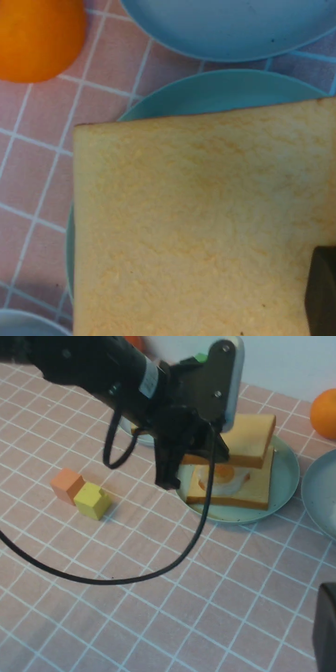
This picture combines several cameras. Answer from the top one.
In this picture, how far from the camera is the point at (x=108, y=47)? approximately 12.9 inches
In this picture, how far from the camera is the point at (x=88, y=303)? approximately 5.6 inches
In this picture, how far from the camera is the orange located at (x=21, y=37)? approximately 11.3 inches
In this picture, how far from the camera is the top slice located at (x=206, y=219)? approximately 4.9 inches
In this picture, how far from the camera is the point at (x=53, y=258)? approximately 11.9 inches
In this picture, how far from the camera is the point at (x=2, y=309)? approximately 11.4 inches
